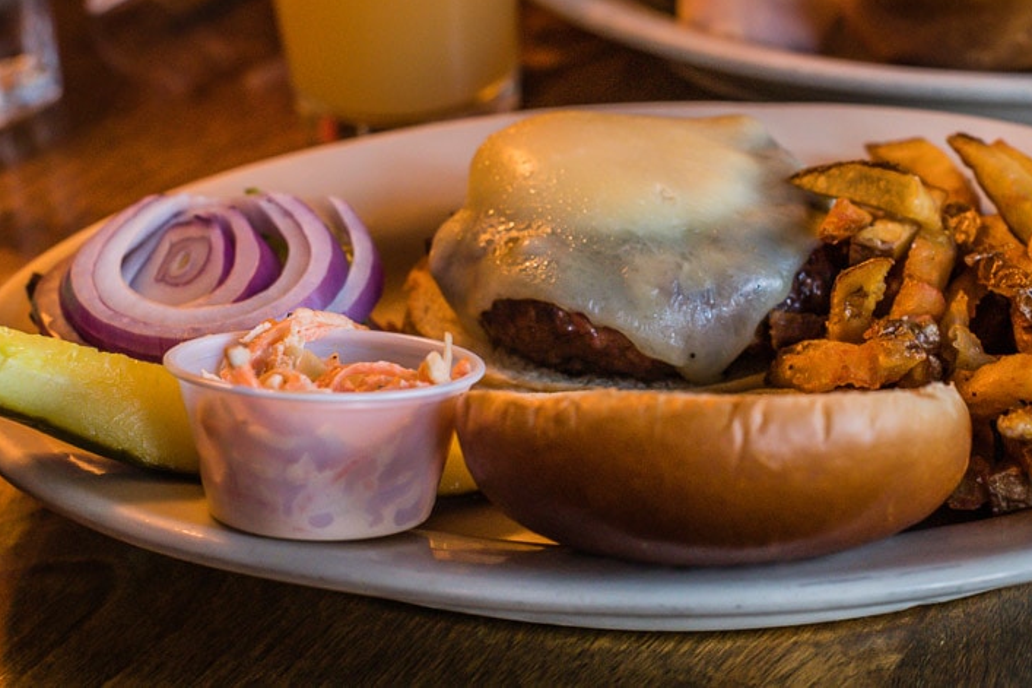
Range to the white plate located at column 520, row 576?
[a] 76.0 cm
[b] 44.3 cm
[b] 44.3 cm
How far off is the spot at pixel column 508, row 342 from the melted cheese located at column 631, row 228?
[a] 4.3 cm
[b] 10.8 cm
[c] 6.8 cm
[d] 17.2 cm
[a] 4.3 cm
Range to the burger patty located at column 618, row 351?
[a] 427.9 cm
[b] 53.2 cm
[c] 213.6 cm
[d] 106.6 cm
[b] 53.2 cm
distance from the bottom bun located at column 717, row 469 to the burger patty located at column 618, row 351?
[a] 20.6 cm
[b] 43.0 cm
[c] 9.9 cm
[c] 9.9 cm
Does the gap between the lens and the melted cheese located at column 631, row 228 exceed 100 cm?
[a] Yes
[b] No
[b] No
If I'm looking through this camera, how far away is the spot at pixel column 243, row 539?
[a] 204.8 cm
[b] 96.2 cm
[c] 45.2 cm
[c] 45.2 cm
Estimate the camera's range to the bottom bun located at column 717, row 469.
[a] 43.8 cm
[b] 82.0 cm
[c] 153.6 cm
[a] 43.8 cm
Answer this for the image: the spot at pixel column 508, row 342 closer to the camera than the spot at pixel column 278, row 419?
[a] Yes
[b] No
[b] No
